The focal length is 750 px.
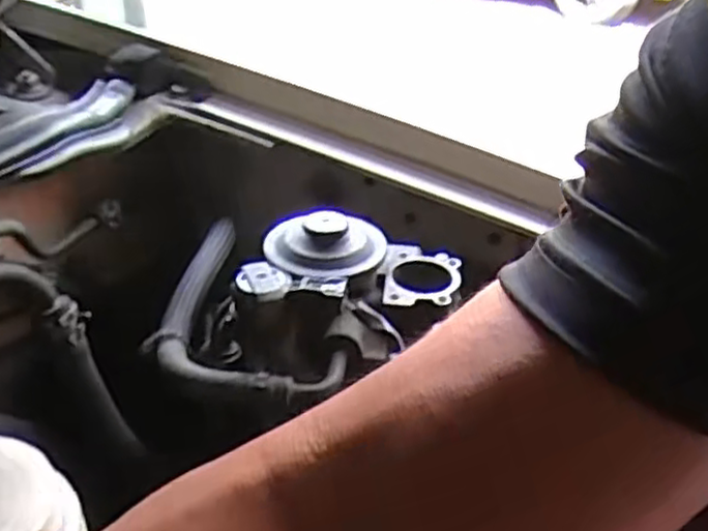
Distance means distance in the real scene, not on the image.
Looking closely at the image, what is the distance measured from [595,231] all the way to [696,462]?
6.4cm

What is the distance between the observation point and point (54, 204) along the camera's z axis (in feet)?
1.529

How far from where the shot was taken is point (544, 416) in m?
0.185

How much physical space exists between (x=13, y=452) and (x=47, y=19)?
1.165 ft

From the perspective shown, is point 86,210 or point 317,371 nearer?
point 317,371

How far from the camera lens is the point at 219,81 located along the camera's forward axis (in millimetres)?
518

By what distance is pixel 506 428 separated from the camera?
187 millimetres

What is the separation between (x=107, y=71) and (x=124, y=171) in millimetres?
77

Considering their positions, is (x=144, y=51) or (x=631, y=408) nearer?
(x=631, y=408)

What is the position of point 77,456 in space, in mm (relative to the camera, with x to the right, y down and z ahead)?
(-170, 118, 482)

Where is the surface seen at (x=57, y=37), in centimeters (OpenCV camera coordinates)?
(-20.8, -16.0, 54.0)

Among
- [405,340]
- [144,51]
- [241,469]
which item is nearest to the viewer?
[241,469]

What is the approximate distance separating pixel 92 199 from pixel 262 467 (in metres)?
0.303

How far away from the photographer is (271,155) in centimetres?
48.6

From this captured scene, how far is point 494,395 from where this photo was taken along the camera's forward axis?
0.190m

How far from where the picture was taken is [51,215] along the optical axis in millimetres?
472

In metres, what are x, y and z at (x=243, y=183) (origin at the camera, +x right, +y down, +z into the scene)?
(-0.072, -0.054, 0.505)

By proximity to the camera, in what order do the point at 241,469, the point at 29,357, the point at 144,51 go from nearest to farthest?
the point at 241,469 < the point at 29,357 < the point at 144,51

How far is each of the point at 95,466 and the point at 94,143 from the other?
20.0cm

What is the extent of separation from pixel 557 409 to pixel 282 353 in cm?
21.1

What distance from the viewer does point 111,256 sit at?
1.702 ft

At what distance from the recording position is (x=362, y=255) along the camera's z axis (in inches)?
15.65

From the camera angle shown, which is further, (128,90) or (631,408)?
(128,90)
